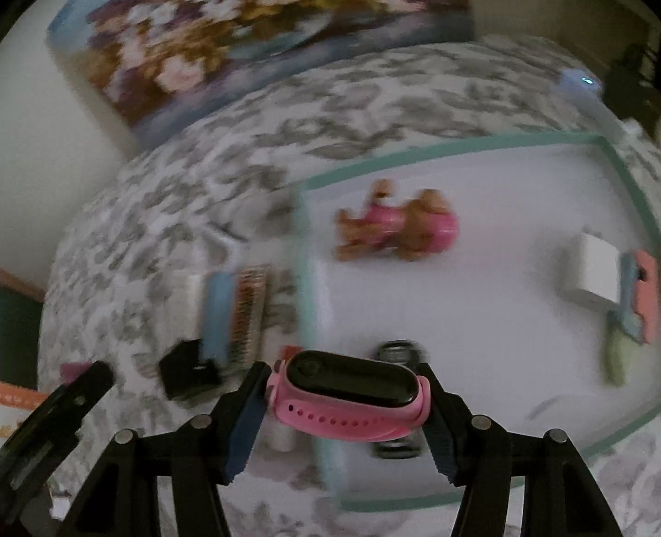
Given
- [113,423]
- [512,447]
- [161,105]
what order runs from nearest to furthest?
[512,447] < [113,423] < [161,105]

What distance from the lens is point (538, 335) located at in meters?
0.14

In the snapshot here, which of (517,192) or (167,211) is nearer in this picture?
(517,192)

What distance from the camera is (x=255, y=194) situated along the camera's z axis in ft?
0.86

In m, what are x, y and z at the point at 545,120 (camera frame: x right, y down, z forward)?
(0.217, -0.159, 0.195)

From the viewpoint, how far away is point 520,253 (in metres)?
0.16

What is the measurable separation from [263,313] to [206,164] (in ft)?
0.74

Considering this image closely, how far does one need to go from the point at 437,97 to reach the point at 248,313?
0.919 ft

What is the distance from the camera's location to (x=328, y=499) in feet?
0.48

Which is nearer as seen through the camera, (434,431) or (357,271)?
(434,431)

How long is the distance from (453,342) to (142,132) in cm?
56.3

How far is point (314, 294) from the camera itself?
189mm

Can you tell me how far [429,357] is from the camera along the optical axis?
161 millimetres

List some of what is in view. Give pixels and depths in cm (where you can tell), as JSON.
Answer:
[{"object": "white charger", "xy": [595, 275]}, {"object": "toy puppy", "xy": [396, 226], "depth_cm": 16.6}, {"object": "black toy car", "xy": [397, 355], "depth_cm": 15.2}, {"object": "black charger", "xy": [189, 375], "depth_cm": 18.3}, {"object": "blue comb", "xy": [219, 316], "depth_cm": 18.0}]

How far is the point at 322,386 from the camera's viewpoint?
0.08 m

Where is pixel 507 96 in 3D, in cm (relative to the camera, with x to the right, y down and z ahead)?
(18.9, -19.3, 21.8)

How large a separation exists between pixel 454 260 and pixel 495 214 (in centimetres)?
5.1

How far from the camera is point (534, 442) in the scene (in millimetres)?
57
